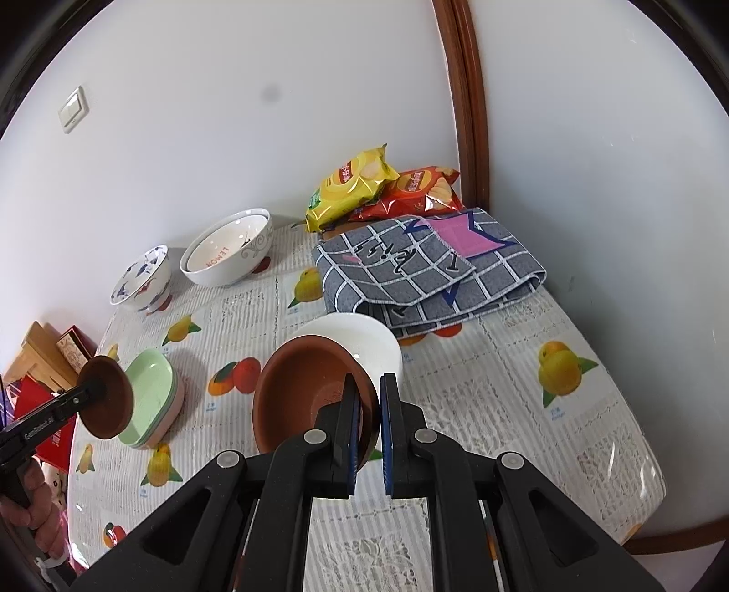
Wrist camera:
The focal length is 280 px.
| est. distance the spot at pixel (214, 226) to the spot at pixel (352, 295) (cm) | 42.1 |
| viewer distance to the spot at pixel (388, 250) (cm) | 36.8 |
| closest between the spot at pixel (225, 250) and the spot at pixel (559, 387) | spot at pixel (559, 387) |
| distance between the spot at pixel (559, 387) and the spot at pixel (322, 389) (cm) | 24.3 |
| the spot at pixel (214, 226) z distance from camera (cm) | 51.3 |
| the spot at pixel (381, 150) camera depth (cm) | 43.2 |
